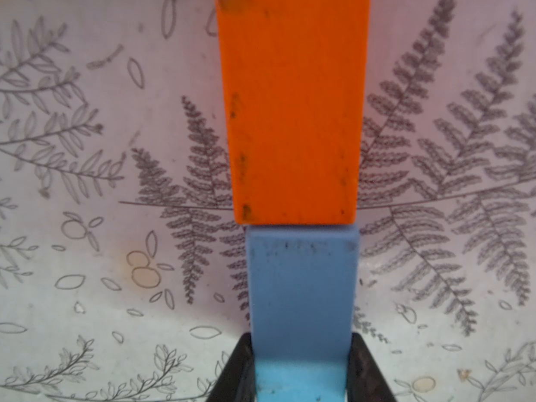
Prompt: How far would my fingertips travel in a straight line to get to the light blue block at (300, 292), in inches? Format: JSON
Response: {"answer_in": 1.2}

